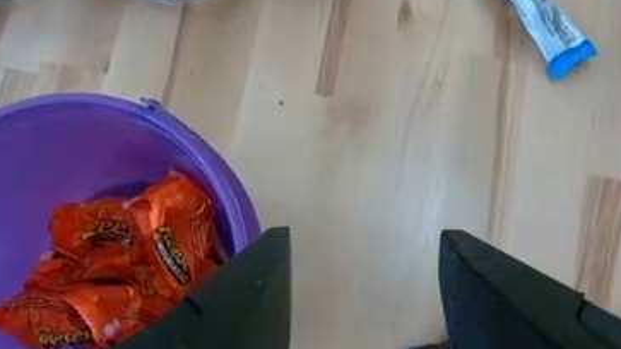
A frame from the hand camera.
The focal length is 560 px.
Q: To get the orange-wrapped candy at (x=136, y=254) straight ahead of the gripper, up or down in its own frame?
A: For pointing at the orange-wrapped candy at (x=136, y=254), the required vertical shift in the tool frame is down.
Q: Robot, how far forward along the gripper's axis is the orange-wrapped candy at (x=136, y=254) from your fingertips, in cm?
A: The orange-wrapped candy at (x=136, y=254) lies ahead of the gripper tips, along the gripper axis, by 16.1 cm.
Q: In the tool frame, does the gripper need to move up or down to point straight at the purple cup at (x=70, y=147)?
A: In the end effector's frame, the vertical direction toward the purple cup at (x=70, y=147) is down.
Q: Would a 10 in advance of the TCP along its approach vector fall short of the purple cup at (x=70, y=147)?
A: no
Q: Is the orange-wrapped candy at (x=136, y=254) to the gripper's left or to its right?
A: The side of the gripper that the orange-wrapped candy at (x=136, y=254) is on is the left.
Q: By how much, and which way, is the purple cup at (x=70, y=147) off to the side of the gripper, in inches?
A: Measured left/right from the fingertips, the purple cup at (x=70, y=147) sits 5.1 in to the left.
